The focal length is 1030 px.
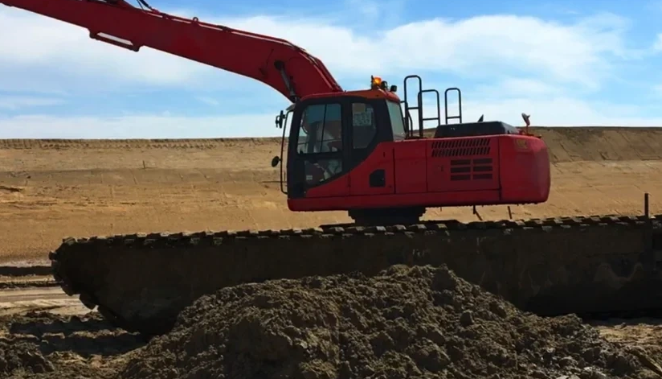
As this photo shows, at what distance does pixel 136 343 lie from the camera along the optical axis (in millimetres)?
10654

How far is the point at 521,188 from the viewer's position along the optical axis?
467 inches

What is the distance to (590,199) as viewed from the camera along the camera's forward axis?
30489 millimetres

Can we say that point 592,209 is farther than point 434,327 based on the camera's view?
Yes

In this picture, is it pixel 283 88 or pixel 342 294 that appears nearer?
pixel 342 294

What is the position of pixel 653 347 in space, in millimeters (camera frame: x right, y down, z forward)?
(2926, 1430, 9434)

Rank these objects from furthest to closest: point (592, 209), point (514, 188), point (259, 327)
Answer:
point (592, 209) > point (514, 188) > point (259, 327)

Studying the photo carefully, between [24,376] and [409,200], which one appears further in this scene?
[409,200]

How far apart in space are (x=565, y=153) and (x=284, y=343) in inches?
1272

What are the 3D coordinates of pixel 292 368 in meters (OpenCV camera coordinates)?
(-0.29, 1.31, 7.55)

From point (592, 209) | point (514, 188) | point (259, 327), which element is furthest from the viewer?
point (592, 209)

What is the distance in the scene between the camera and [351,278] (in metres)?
9.30

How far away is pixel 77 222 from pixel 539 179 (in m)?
14.0

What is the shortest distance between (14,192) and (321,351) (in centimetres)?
2032

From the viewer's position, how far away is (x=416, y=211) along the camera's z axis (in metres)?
12.2

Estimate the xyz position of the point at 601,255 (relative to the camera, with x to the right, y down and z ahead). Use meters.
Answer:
(3.16, 0.77, 12.19)

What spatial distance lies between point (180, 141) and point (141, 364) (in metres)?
29.2

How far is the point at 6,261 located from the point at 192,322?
1209 centimetres

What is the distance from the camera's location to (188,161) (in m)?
33.4

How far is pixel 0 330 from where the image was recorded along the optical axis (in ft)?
38.1

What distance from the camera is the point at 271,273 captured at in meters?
11.1

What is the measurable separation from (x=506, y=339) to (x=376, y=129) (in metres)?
4.05

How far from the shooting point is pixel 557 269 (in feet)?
39.3
